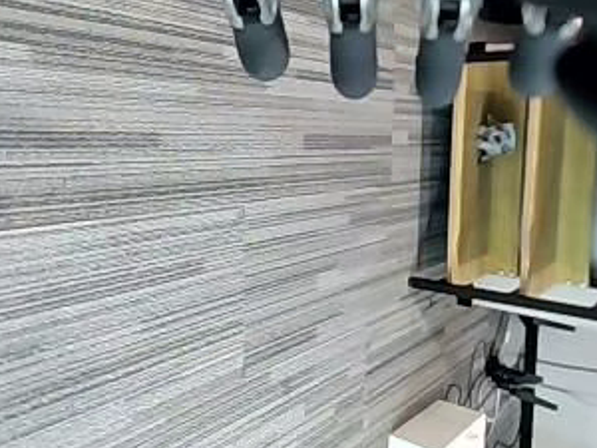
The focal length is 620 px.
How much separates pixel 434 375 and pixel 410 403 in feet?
0.35

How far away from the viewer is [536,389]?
6.727 ft

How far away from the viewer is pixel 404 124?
46.90 inches

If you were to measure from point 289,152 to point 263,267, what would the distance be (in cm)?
17.8

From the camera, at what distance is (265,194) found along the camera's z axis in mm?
944

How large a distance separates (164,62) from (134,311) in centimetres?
29.9

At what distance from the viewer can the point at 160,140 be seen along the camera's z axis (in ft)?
2.62

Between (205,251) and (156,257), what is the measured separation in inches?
2.94

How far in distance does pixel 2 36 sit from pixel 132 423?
46.3cm

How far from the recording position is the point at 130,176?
77.8 cm

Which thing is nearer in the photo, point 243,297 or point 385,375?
point 243,297

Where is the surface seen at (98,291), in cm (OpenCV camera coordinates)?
(-21.6, 7.4, 77.1)

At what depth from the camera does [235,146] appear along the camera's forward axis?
89.0 centimetres

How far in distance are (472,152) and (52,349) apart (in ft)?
2.98

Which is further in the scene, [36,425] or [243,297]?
[243,297]

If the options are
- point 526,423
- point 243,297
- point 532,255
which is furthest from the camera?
point 526,423

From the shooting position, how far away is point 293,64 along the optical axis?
94.6cm

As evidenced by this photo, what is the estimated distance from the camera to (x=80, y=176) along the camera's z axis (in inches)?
28.70

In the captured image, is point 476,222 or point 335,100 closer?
point 335,100

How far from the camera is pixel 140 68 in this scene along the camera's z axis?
0.76 m

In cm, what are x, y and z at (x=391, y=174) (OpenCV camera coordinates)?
(17.5, -9.5, 117.7)

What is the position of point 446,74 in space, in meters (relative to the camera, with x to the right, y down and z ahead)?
(0.037, -0.038, 0.153)

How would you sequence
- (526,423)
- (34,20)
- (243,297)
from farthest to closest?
(526,423), (243,297), (34,20)
